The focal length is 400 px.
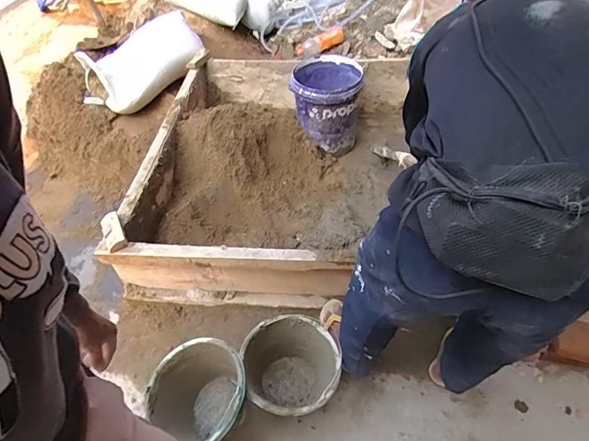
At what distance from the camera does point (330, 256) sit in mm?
1134

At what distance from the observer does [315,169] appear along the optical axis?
1.799 m

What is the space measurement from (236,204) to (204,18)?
1.317 meters

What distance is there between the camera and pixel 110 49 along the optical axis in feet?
7.000

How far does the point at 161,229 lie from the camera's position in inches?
59.07

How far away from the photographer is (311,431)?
112.4 cm

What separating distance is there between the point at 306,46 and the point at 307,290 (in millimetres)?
1459

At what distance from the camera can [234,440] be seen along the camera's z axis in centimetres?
111.3

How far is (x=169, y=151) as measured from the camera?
5.262ft

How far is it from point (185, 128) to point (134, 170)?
0.322 meters

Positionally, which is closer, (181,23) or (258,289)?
(258,289)

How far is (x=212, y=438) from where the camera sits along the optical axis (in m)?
0.961

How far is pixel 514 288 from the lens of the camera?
1.457 feet

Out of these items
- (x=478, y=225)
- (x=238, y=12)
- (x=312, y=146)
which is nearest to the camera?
(x=478, y=225)

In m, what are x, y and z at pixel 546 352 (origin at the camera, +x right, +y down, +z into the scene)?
(0.751, 0.392, 1.204)

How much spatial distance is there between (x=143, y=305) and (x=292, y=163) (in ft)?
2.701

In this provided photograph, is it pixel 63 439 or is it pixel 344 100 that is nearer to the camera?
pixel 63 439

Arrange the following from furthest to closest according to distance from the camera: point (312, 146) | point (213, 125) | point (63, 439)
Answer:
point (312, 146) > point (213, 125) > point (63, 439)

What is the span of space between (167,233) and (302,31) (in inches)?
60.66

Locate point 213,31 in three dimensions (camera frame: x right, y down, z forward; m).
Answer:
(-0.455, -1.069, 2.282)

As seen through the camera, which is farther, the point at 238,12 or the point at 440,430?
the point at 238,12

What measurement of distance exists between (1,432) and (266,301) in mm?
1142

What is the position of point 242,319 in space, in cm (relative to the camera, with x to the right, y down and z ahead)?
(-17.5, 33.3, 136.4)
